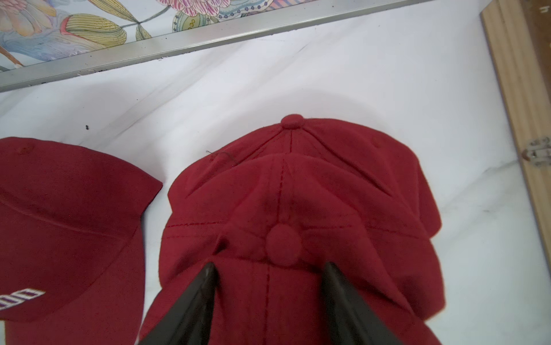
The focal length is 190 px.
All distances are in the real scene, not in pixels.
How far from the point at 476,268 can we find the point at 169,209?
0.866ft

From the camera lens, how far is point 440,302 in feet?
0.284

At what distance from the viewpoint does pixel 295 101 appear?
186 millimetres

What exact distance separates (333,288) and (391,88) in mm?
168

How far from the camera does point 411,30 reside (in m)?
0.175

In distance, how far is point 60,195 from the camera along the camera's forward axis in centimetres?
13.4

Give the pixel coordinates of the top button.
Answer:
(283, 249)

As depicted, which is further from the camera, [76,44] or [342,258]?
[76,44]

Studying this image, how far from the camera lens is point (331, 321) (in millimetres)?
77

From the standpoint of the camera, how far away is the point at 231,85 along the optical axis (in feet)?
0.651

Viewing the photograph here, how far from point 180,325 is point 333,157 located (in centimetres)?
9.9

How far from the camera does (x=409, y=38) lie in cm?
17.5

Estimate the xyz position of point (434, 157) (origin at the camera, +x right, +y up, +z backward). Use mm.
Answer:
(139, 6, -161)

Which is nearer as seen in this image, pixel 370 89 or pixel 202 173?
pixel 202 173

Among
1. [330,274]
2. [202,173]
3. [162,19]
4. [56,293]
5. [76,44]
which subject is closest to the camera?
[330,274]

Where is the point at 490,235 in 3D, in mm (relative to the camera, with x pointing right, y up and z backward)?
(171, -51, -148)

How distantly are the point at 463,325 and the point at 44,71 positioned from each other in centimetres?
52.3

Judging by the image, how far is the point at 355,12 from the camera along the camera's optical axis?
19.2cm
